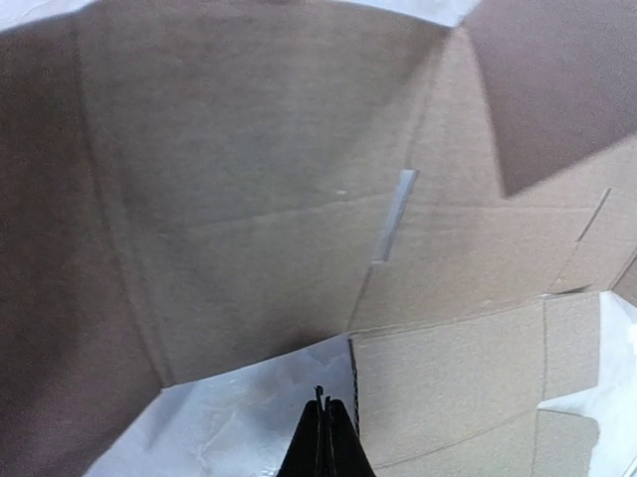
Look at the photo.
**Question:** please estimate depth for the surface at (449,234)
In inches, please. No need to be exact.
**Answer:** I'd say 4 in.

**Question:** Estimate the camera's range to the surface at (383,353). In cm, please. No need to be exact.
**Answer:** 14 cm from the camera.

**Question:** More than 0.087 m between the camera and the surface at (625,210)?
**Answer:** yes

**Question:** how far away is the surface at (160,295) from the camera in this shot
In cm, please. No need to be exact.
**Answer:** That's 9 cm.

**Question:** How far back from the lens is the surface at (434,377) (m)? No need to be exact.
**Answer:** Maybe 0.14 m.

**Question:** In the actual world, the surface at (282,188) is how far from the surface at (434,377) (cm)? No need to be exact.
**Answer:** Straight line: 11 cm.

